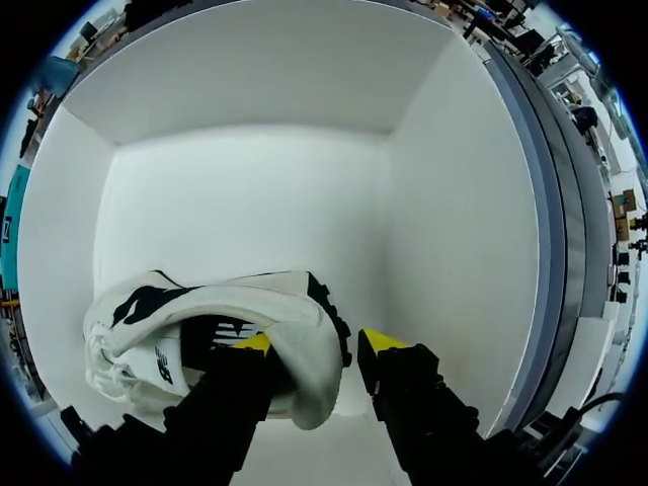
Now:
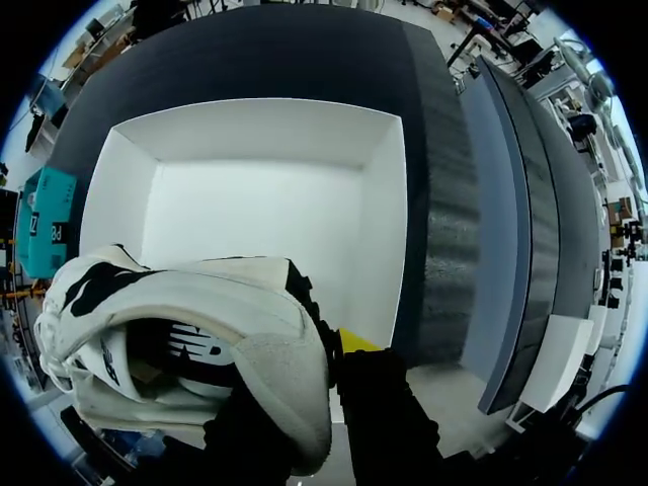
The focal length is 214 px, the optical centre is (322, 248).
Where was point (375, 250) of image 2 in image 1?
[436, 253]
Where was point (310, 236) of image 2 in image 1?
[314, 233]
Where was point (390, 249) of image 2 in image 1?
[487, 250]
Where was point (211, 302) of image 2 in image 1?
moved
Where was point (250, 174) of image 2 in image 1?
[223, 146]
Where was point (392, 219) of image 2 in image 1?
[484, 188]
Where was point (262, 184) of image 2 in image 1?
[240, 158]
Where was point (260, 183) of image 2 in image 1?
[237, 157]
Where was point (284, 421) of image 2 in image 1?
on the gripper
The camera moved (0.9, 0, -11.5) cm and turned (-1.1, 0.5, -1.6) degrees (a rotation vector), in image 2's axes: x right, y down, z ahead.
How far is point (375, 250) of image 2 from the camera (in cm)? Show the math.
Same point in image 1: (436, 253)
Lens distortion: too large to triangulate
Depth ≈ 23.2 cm
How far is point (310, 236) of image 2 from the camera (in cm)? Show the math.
Same point in image 1: (314, 233)
Lens distortion: small
Corrected for the turn = (314, 233) rotated by (1.1, -0.5, 1.6) degrees = (313, 229)
Disparity in y = 229 - 236 = -7 px, too small to triangulate
Depth ≈ 30.0 cm
